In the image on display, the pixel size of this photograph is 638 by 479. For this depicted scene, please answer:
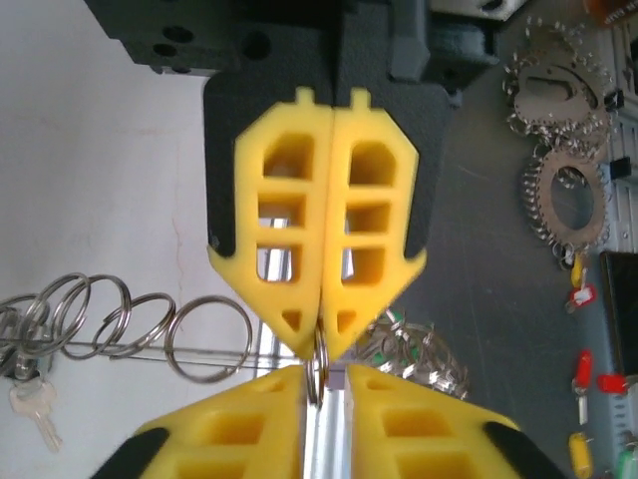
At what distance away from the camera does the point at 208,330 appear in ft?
1.070

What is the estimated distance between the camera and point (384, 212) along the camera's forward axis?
0.292 ft

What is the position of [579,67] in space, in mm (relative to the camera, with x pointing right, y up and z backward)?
(373, 246, -556)

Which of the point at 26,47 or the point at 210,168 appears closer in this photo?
the point at 210,168

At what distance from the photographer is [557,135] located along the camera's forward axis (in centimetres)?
50.8

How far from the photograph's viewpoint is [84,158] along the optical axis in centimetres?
31.2

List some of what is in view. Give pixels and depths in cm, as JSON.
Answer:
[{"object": "small silver key", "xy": [31, 411], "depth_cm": 27.1}]

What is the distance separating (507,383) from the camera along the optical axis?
43.5 centimetres

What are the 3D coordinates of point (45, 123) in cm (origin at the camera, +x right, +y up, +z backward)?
(-21.7, 9.1, -30.6)

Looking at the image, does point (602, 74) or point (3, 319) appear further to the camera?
point (602, 74)

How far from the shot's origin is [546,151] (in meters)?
0.515

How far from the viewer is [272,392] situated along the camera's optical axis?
0.077 meters

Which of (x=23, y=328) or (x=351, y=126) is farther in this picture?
(x=23, y=328)

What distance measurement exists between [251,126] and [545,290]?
506mm

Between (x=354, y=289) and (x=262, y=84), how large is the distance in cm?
4.9

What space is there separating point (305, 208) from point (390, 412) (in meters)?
0.044

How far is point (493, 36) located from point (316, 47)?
0.055 meters

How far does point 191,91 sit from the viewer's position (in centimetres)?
35.5
